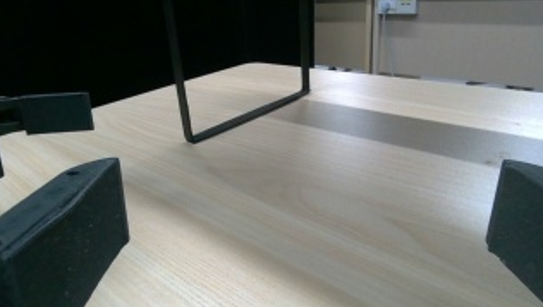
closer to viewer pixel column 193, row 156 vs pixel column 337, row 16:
pixel column 193, row 156
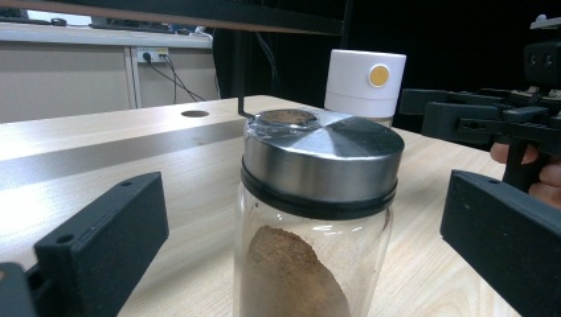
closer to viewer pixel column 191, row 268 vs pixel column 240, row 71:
pixel column 191, row 268
